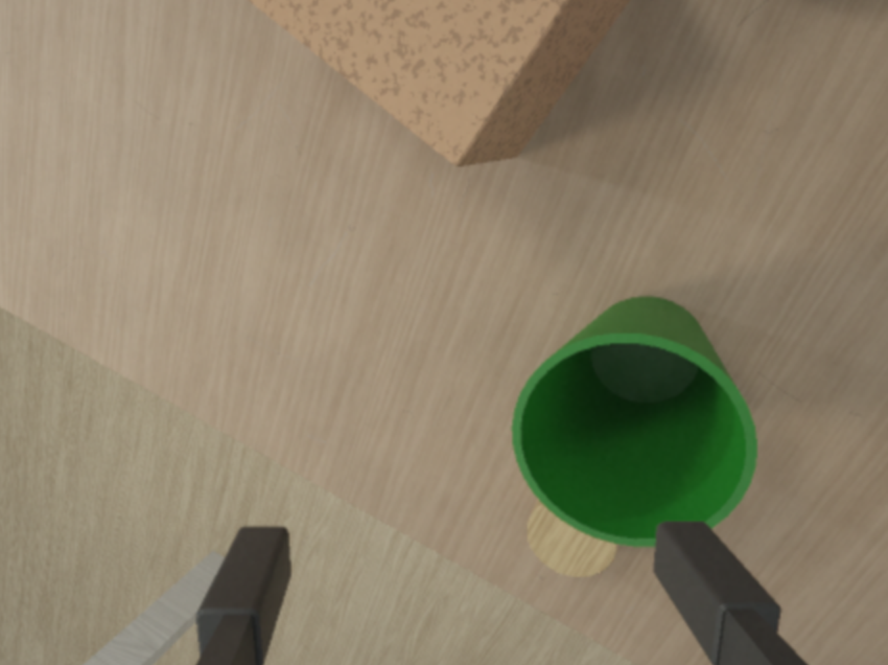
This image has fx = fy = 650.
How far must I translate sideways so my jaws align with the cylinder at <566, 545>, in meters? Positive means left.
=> -0.063
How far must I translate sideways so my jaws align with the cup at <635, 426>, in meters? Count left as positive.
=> -0.086
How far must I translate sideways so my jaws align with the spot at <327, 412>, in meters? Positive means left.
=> 0.058
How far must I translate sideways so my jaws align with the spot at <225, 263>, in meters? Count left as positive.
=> 0.114
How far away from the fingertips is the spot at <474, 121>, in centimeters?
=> 14.2
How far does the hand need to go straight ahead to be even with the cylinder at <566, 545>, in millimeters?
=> 172
